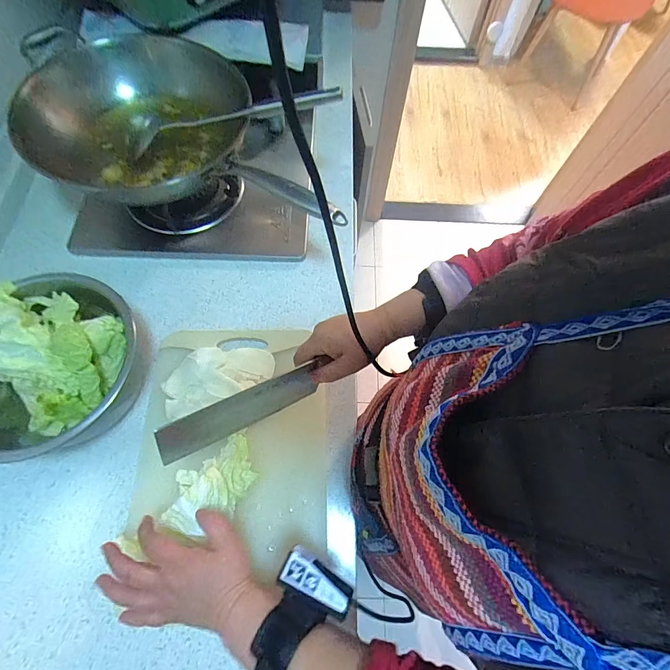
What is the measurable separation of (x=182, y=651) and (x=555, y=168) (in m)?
2.31

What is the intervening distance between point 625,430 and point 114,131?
0.76m

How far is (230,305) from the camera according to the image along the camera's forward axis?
23.03 inches

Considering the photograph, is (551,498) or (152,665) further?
(152,665)

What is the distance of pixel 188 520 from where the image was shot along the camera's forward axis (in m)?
0.41

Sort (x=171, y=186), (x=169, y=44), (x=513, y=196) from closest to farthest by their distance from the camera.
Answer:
(x=171, y=186) < (x=169, y=44) < (x=513, y=196)

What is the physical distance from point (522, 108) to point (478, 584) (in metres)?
2.65

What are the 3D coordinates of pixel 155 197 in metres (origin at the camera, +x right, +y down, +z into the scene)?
(-0.252, -0.193, 0.516)

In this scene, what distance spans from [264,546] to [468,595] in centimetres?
30.9

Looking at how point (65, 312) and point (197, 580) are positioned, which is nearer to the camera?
point (197, 580)

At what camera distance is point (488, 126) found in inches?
86.58

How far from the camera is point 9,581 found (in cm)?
43.5

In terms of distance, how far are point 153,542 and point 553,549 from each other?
0.36 meters

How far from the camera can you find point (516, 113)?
7.058 feet

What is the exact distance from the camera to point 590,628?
15.8 cm

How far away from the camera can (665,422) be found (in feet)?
0.47

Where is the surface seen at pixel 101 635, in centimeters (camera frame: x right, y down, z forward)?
(-26.4, 33.9, 41.5)

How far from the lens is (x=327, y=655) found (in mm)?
302

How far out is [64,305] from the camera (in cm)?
45.4

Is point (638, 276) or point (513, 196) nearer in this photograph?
point (638, 276)

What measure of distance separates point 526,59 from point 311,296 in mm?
2325

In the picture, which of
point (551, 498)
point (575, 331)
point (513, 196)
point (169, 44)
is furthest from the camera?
point (513, 196)

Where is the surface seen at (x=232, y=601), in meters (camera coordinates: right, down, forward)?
(-0.092, 0.240, 0.330)
